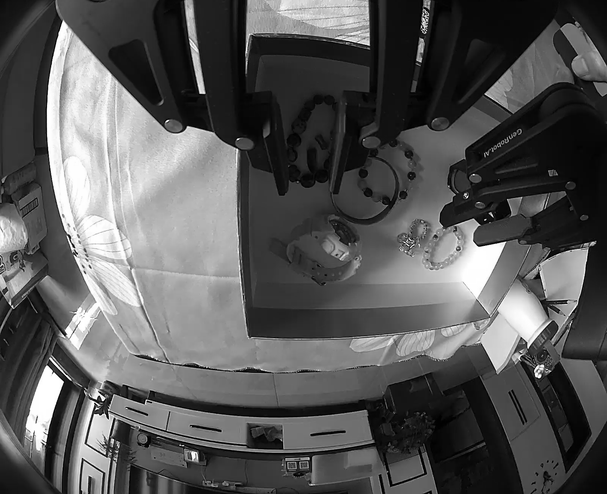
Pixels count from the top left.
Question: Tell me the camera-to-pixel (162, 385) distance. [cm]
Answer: 123.0cm

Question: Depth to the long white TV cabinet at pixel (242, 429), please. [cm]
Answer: 117.7cm

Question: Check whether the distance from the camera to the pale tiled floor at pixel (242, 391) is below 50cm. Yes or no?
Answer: no

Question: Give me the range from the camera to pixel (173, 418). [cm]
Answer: 113.0cm

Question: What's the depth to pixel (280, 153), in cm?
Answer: 8.9cm

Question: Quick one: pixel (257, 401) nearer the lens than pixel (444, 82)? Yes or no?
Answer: no

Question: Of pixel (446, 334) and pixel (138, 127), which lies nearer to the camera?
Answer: pixel (138, 127)

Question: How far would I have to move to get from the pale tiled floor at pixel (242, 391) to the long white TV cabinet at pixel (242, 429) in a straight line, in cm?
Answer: 32.0cm

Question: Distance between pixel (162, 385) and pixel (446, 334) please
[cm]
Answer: 179.4cm

